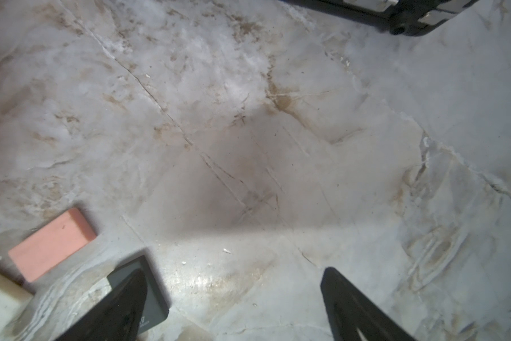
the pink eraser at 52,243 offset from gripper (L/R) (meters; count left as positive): +0.122
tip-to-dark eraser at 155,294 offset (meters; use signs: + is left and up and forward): (+0.057, -0.045, +0.021)
